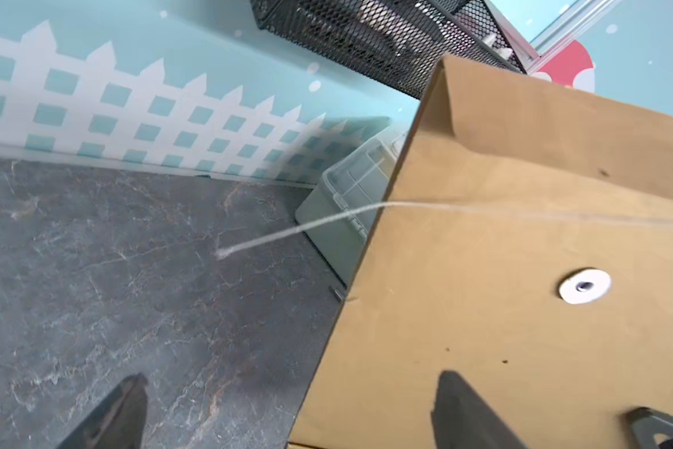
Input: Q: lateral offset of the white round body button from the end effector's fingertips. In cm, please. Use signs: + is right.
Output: +15
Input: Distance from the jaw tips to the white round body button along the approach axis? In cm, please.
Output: 9
